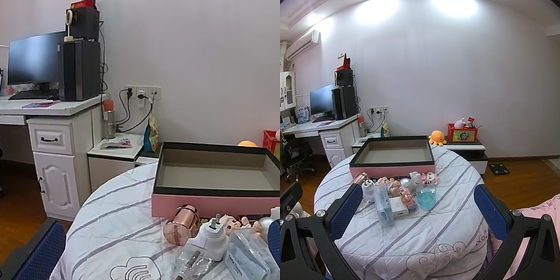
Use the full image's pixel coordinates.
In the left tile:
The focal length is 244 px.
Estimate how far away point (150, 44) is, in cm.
152.0
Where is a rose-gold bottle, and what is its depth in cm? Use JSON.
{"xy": [181, 224], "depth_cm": 34.1}
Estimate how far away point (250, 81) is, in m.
1.503
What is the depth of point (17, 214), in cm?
143.1
